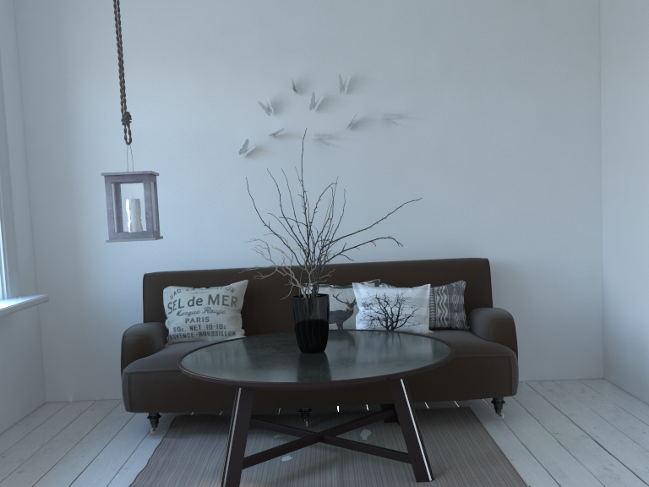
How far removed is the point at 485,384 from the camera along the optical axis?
3882 mm

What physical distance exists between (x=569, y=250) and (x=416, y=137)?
1227 mm

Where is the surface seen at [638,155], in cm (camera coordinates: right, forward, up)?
(176, 426, 49)

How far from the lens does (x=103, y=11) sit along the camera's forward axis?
4.75 meters

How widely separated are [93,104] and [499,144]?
8.49 feet

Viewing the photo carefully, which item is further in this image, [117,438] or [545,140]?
[545,140]

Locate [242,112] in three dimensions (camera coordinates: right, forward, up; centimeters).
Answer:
(-52, 478, 82)

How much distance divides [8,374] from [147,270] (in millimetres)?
1045

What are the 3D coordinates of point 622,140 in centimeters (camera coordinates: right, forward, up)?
(175, 447, 60)

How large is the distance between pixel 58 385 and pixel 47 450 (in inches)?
43.2

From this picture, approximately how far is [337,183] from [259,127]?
61cm

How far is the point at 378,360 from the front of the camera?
3287 millimetres

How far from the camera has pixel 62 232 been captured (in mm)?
4810

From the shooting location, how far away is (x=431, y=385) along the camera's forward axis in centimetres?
387

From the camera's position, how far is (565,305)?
485 cm

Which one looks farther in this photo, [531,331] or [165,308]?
[531,331]

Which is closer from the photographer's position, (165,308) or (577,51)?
(165,308)

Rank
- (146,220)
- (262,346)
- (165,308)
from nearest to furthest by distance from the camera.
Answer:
(146,220)
(262,346)
(165,308)

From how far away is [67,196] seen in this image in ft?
15.8

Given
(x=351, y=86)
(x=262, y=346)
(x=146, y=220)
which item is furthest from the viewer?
(x=351, y=86)

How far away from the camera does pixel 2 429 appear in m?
4.18

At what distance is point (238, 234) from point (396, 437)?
1737 mm

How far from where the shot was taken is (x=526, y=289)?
4.84m
